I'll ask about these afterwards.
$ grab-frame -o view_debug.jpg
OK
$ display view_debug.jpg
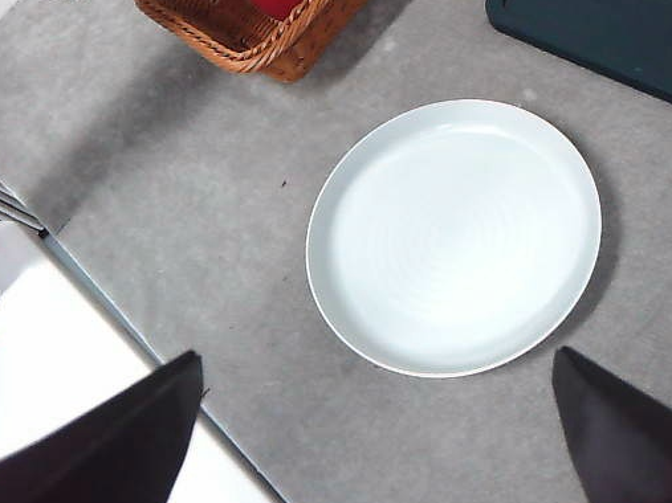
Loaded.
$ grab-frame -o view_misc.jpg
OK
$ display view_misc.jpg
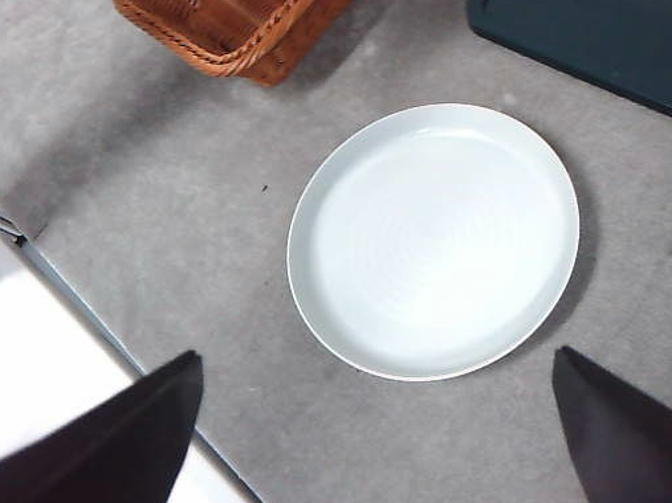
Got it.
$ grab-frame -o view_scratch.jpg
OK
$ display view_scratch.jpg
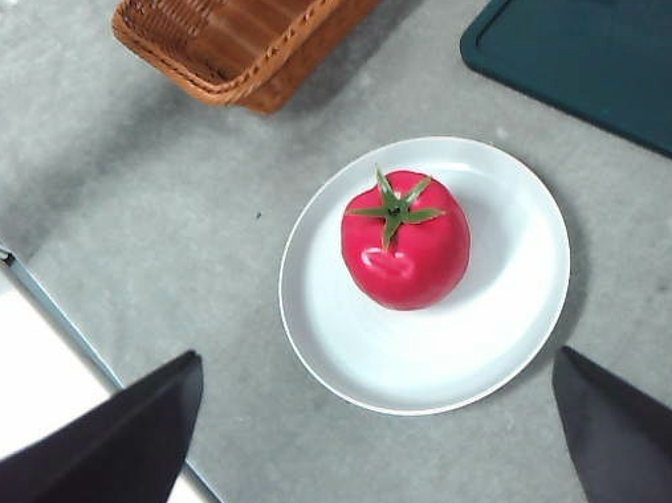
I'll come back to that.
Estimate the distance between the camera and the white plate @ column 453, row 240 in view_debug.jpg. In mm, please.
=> 380 millimetres
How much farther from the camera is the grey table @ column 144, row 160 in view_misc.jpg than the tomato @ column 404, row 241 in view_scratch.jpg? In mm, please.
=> 175 millimetres
